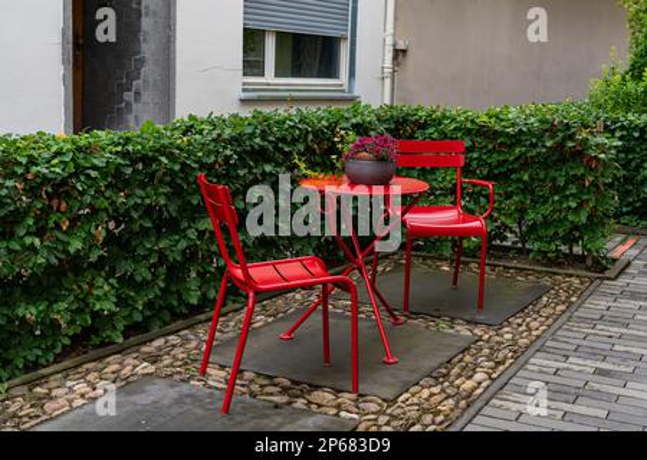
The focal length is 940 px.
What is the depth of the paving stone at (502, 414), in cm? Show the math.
Endpoints: (482, 410), (518, 417)
Actual size ≈ 16.6 cm
Size in pixels = √((518 − 482)² + (417 − 410)²) = 37 px
Distance from the camera = focal length × actual size / size in pixels = 940 × 16.6 / 37 = 421.7 cm
